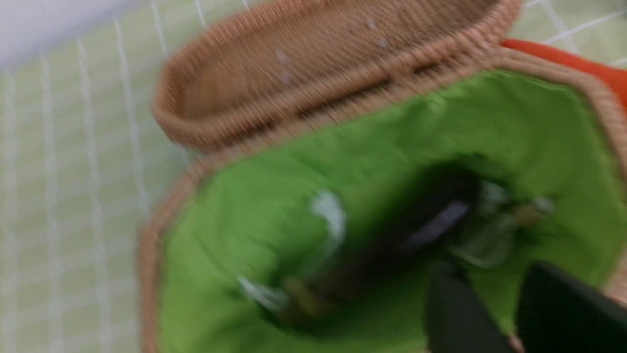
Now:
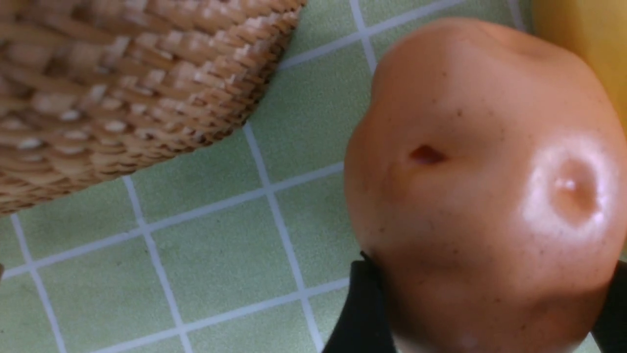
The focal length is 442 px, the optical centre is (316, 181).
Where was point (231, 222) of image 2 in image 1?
out of view
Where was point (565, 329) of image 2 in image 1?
out of view
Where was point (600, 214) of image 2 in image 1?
out of view
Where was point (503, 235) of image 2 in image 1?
out of view
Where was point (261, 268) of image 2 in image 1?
out of view
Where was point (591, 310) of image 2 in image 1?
on the gripper
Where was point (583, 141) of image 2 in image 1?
out of view
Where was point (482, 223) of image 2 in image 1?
out of view
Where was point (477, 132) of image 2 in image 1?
out of view
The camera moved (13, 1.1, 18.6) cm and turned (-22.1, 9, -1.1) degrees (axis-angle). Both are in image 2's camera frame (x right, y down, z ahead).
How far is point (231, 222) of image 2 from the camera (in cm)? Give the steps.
In image 1: out of view, so can't triangulate
Estimated depth ≈ 15.3 cm
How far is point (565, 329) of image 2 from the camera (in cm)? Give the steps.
In image 1: out of view, so can't triangulate
Estimated depth ≈ 8.4 cm
